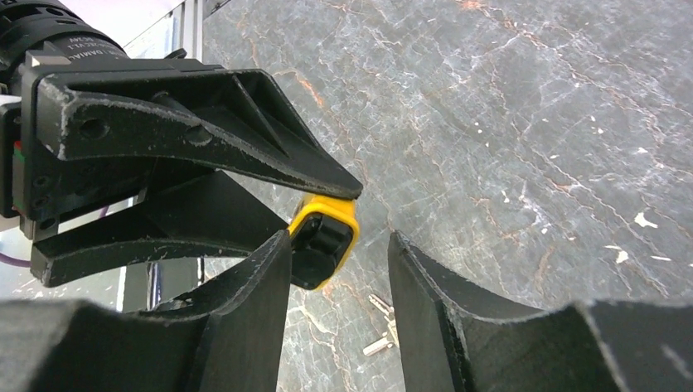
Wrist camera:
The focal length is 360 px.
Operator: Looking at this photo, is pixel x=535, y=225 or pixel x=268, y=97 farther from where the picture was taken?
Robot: pixel x=535, y=225
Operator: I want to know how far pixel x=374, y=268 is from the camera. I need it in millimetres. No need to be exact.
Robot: 278
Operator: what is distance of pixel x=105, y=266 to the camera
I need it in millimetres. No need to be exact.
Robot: 153
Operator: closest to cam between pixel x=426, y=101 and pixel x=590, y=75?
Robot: pixel x=590, y=75
